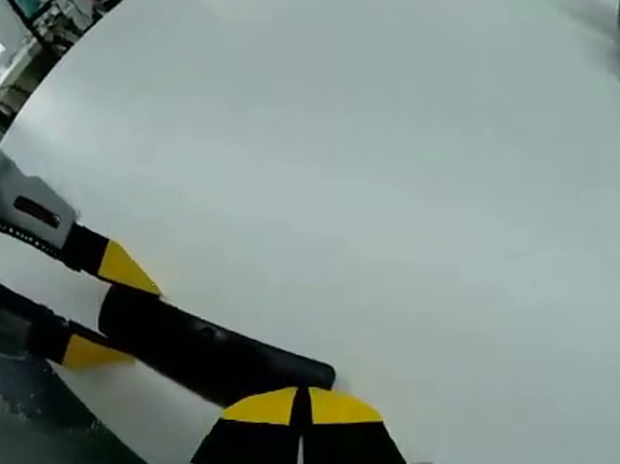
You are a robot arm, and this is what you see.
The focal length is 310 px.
distance from the surface at 299,12 to the surface at 395,257 is roughly 0.278m
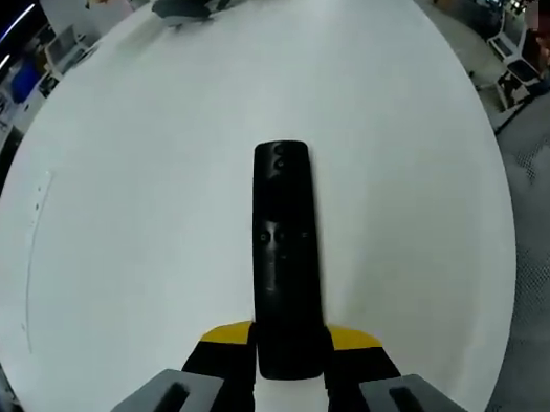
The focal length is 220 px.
distance from the surface at 177,113 to the surface at 198,72 is roughly 0.067m
